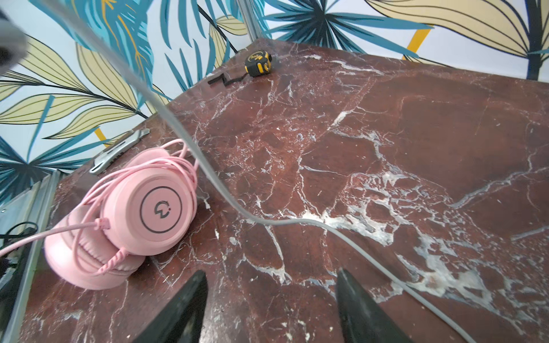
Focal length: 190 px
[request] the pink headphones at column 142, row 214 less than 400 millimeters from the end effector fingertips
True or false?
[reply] true
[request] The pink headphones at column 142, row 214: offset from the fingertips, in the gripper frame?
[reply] 140 millimeters to the left, 54 millimeters down, 111 millimeters forward
